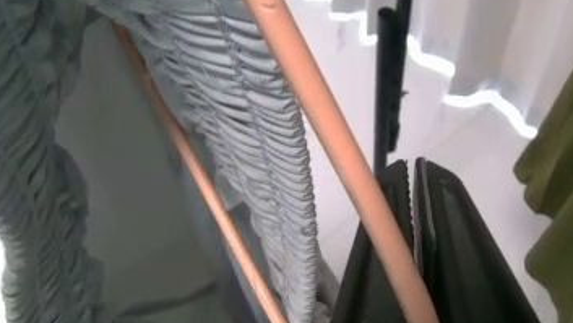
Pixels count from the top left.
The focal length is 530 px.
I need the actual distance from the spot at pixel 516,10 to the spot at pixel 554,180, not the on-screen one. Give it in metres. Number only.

0.8

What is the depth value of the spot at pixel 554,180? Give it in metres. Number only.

0.7

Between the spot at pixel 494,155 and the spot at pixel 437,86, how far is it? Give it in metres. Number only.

0.3

